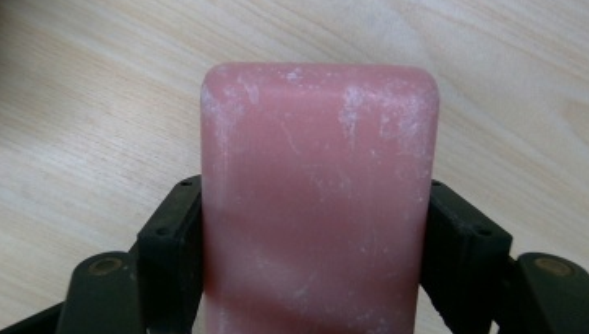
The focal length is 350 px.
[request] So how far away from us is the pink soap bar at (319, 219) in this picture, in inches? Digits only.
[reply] 3.0
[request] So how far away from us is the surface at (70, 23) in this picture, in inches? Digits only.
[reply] 5.6
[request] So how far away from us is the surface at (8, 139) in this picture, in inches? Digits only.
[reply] 5.9
